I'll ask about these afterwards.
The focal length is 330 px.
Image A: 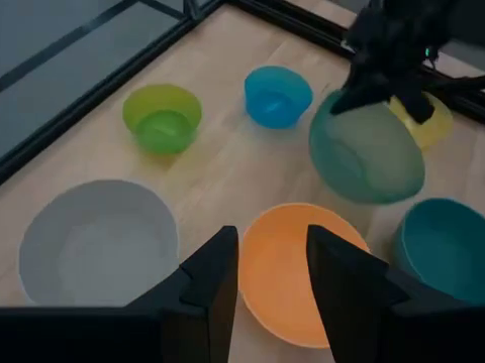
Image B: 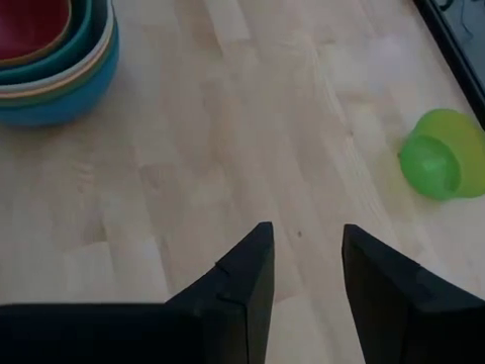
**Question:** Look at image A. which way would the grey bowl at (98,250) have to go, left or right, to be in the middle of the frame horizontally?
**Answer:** right

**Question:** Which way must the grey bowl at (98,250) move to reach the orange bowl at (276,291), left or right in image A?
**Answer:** right

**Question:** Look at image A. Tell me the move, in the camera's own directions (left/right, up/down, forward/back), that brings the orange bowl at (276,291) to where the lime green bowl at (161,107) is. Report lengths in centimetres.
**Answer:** left by 18.1, up by 26.8, forward by 12.1

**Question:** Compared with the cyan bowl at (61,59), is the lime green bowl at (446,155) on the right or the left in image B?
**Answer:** right

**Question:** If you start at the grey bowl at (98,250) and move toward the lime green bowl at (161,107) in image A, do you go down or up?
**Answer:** up

